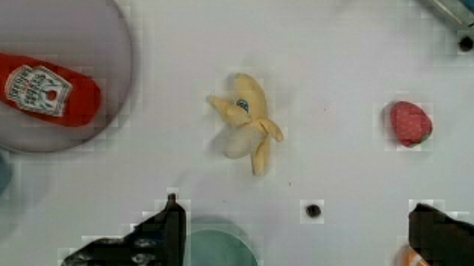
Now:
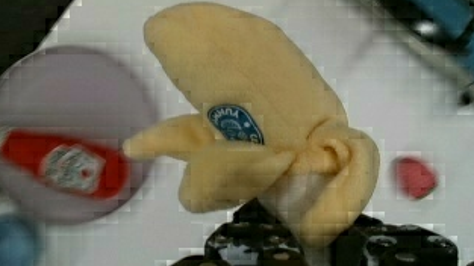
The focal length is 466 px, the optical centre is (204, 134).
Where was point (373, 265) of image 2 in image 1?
on the gripper
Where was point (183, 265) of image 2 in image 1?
on the gripper
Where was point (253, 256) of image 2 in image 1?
on the gripper
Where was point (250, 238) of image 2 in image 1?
on the gripper
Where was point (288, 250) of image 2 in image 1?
on the gripper
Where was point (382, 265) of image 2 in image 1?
on the gripper
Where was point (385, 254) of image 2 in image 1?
on the gripper
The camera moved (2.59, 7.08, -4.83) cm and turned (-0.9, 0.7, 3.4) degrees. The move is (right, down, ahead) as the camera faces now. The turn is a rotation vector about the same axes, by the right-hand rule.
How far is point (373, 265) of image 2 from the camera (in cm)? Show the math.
Match in image 1: it moves with the camera, so can't triangulate
Depth by eye ≈ 12.0 cm
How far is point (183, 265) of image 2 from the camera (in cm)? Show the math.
Match in image 1: it moves with the camera, so can't triangulate
Depth by eye ≈ 10.8 cm
